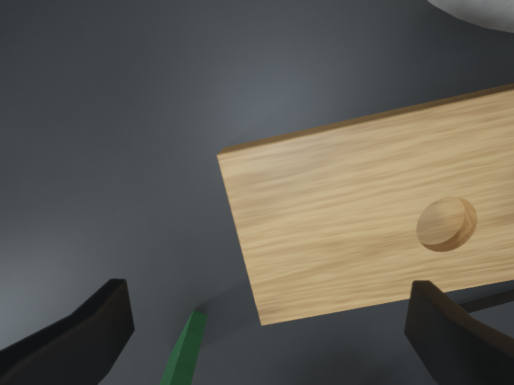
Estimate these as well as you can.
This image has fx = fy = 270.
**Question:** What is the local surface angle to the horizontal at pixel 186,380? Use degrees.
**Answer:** About 90°.

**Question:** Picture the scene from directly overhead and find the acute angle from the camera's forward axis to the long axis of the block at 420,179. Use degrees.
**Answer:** About 78°.

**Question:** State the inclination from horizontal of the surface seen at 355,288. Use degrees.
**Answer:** About 0°.

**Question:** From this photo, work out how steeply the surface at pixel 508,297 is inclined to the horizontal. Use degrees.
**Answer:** About 89°.

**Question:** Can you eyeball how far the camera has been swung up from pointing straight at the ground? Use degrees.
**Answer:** About 16°.

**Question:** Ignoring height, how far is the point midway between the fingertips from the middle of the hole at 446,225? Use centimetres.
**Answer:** About 8 centimetres.

